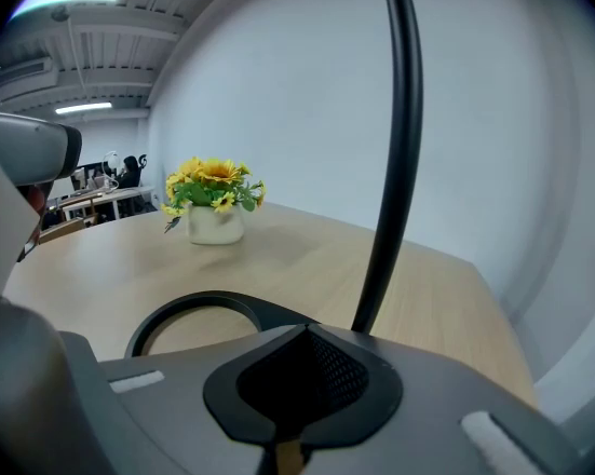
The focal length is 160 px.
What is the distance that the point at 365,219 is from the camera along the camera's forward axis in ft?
1.744

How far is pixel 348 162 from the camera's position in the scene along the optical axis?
0.521m

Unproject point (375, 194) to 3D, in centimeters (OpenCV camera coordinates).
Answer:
(25.2, -14.2, 49.2)

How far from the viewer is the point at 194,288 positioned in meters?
0.203

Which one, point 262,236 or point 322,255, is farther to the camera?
point 262,236

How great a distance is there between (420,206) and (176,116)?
7.327 ft

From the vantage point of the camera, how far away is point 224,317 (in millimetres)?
164

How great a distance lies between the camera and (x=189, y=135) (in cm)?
118.1

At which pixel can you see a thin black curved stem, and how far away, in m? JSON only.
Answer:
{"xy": [397, 157], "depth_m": 0.048}

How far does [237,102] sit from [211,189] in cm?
89.7

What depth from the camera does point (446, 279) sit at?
0.869 feet

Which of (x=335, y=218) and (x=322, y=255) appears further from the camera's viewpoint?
(x=335, y=218)

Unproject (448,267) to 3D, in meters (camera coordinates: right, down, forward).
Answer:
(0.380, 0.071, 0.313)

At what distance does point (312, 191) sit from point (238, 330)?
0.571 metres

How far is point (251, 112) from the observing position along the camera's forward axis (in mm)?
730

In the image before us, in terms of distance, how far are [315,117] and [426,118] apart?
0.383 m

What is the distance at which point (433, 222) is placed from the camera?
39.7cm

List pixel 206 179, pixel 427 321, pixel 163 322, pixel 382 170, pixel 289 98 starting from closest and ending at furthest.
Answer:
pixel 163 322 < pixel 427 321 < pixel 206 179 < pixel 382 170 < pixel 289 98
